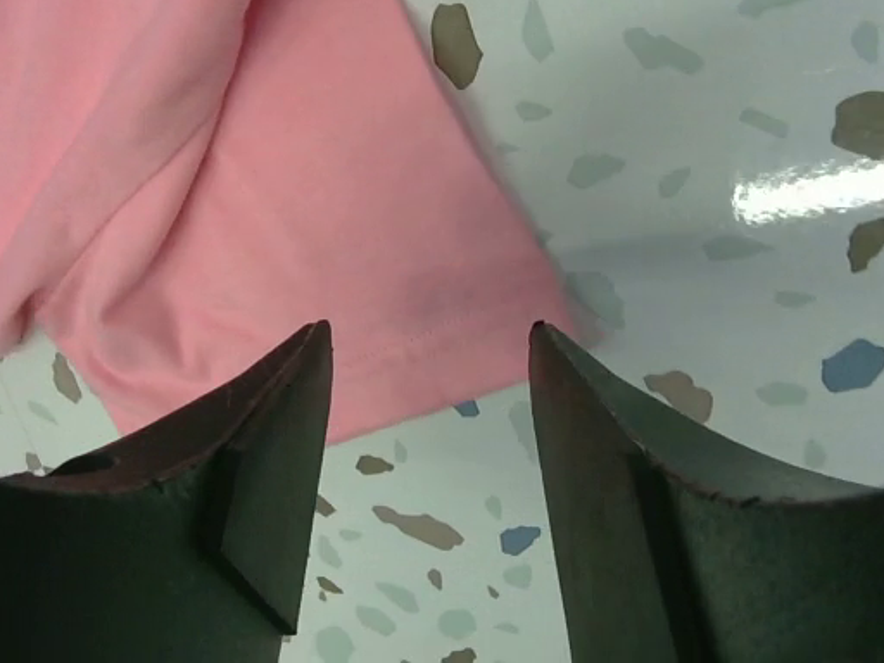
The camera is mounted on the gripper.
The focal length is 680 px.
the pink cloth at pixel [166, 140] from gripper fingertips: 110 mm.
